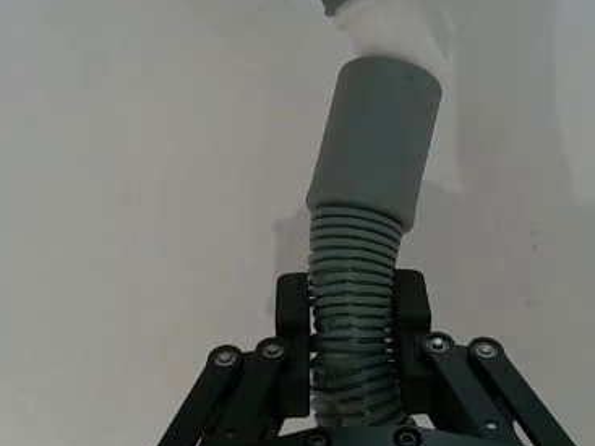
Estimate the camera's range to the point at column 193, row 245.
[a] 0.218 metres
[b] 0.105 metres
a
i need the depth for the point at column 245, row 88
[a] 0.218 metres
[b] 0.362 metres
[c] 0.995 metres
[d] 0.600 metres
a
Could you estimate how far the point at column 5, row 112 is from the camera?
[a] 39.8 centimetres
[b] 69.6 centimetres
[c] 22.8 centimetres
c
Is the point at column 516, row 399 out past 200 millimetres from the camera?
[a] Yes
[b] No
b
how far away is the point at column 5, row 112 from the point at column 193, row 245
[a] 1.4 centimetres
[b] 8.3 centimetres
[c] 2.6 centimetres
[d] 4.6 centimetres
b
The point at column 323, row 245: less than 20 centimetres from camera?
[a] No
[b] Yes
b
